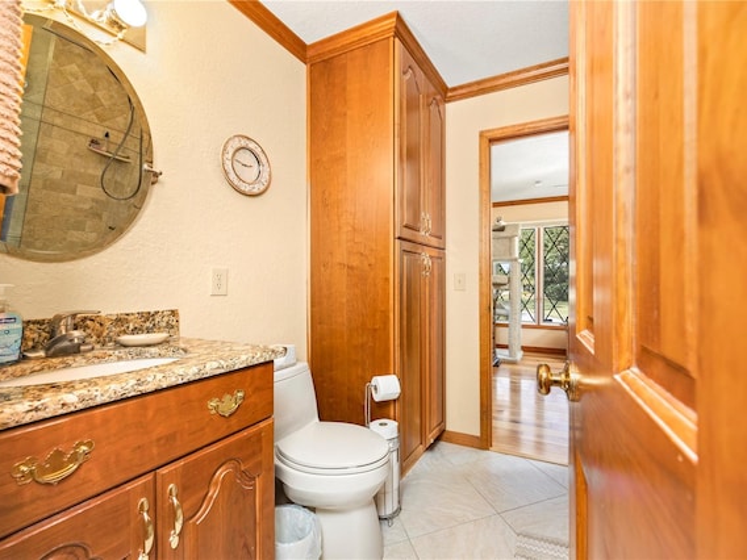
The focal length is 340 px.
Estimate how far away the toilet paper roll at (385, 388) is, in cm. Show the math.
Endpoints: (369, 386), (400, 386)
Real size: about 14.5 cm
Size in the image = 400 - 369 = 31 px
Depth = focal length * real size / size in the image = 340 * 14.5 / 31 = 159.0 cm
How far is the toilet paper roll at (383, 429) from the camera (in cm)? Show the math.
Endpoints: (369, 428), (398, 428)
Real size: about 13.2 cm
Size in the image = 398 - 369 = 29 px
Depth = focal length * real size / size in the image = 340 * 13.2 / 29 = 154.8 cm
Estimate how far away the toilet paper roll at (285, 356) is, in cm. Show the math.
Endpoints: (284, 344), (284, 368)
Real size: about 10.4 cm
Size in the image = 368 - 344 = 24 px
Depth = focal length * real size / size in the image = 340 * 10.4 / 24 = 147.3 cm
